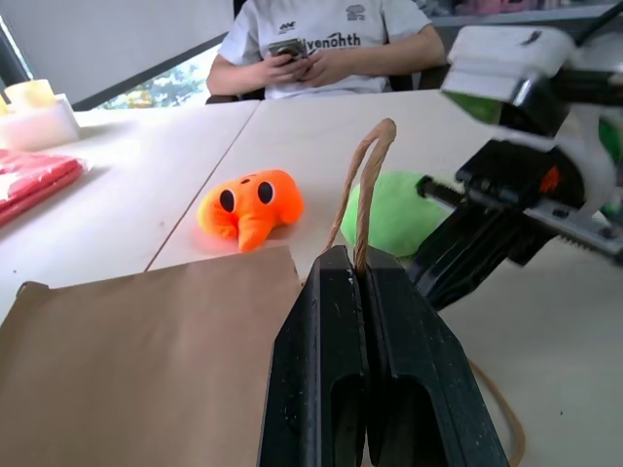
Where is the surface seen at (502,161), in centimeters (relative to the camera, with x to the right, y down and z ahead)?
(9.4, -3.6, 18.9)

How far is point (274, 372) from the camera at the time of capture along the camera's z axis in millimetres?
62

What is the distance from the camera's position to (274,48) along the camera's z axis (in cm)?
89.2

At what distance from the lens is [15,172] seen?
1.559 ft

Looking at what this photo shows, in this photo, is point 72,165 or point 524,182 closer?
point 524,182

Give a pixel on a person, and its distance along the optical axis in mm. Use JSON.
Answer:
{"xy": [332, 40], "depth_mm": 944}

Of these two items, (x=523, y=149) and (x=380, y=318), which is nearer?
(x=380, y=318)

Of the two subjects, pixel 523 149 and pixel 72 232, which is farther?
pixel 72 232

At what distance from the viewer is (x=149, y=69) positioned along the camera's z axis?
112.2 cm

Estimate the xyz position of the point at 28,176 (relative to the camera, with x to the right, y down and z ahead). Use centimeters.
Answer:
(-34.3, -7.0, 46.0)

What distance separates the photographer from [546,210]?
0.583 feet

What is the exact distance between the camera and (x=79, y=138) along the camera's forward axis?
634mm

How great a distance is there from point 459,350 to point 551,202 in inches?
5.92

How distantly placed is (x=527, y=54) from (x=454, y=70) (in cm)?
2.8

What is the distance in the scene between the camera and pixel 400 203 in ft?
0.978

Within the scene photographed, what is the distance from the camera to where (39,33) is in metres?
0.856

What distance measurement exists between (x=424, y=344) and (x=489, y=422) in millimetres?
14

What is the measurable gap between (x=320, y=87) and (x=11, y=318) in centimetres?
84.9
